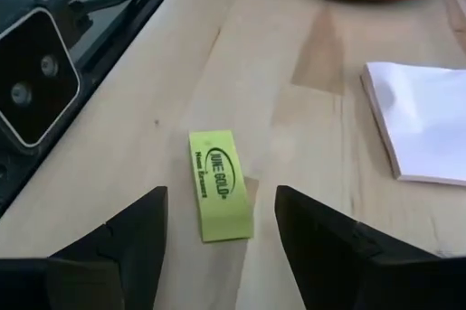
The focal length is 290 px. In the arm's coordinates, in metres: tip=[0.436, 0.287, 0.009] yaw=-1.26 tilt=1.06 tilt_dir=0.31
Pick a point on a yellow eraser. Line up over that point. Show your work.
Yellow eraser: at (219, 185)
Going straight down, the gripper lands at: (224, 207)
Gap right in the image ≈ -0.002 m
Gap up in the image ≈ 0.010 m
Image right, in the arm's axes = (cos(yaw), sin(yaw)) = (cos(-1.26), sin(-1.26)) = (0.306, -0.952)
Image up, in the arm's axes = (-sin(yaw), cos(yaw)) = (0.952, 0.306)
Move = gap right · image right + gap up · image up = -0.002 · (0.306, -0.952) + 0.010 · (0.952, 0.306) = (0.009, 0.005) m
Target = tip + move = (0.436, 0.287) + (0.009, 0.005) = (0.445, 0.292) m
Distance to move = √(0.009² + 0.005²) = 0.010 m
Lined up to begin with (within 0.02 m)? 0.010 < 0.02, so yes
